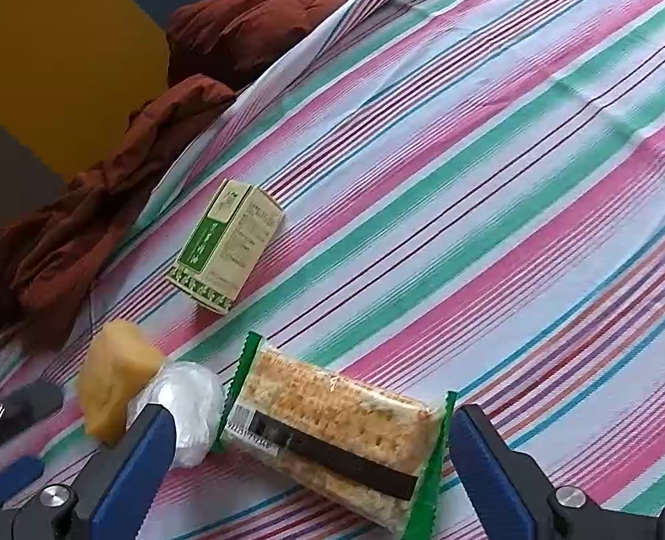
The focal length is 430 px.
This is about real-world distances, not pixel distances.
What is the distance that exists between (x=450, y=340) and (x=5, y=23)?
0.94 meters

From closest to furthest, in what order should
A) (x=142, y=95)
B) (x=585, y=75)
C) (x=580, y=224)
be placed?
(x=580, y=224) < (x=585, y=75) < (x=142, y=95)

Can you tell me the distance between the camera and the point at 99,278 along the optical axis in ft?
1.07

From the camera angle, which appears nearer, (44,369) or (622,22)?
(622,22)

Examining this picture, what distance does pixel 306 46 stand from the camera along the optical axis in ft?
1.00

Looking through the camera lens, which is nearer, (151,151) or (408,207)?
(408,207)

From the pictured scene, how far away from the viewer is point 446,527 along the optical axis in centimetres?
14.0

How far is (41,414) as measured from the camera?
0.507ft

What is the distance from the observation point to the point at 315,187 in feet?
0.83

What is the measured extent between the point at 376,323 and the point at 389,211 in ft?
0.20

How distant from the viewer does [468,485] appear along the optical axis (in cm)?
9.8

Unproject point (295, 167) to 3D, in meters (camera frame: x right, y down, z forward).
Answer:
(-0.023, -0.066, 0.270)

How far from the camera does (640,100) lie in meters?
0.17

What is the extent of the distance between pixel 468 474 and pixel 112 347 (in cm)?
21.0

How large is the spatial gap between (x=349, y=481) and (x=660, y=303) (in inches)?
5.73

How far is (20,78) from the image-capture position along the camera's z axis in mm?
625

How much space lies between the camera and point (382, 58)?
0.28 meters

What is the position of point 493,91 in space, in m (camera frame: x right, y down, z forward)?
(0.095, -0.105, 0.223)

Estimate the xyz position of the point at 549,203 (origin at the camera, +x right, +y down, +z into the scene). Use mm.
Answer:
(102, -32, 181)

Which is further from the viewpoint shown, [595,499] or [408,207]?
[408,207]

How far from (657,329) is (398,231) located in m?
0.13

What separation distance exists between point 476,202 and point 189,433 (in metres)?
0.17

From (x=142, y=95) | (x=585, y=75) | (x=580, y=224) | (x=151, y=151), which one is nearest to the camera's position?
(x=580, y=224)
